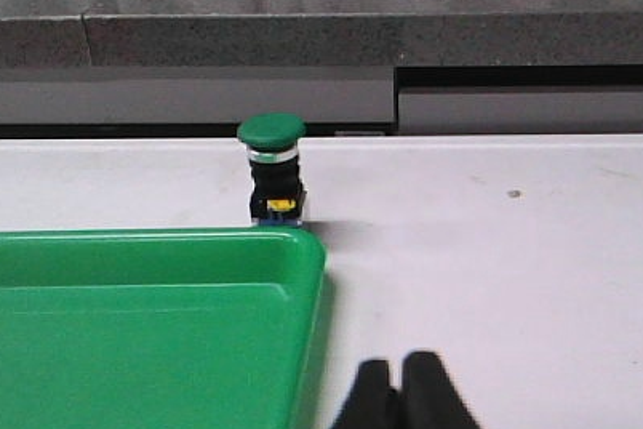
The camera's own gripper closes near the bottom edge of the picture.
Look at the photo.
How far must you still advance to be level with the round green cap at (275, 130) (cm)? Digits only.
32.8
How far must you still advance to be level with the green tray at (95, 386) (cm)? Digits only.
22.1
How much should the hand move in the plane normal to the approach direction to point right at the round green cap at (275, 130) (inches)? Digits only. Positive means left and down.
+2.8, +1.8
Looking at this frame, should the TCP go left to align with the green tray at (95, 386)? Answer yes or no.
yes
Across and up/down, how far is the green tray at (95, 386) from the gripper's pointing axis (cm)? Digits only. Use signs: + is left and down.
+14.5, +14.2
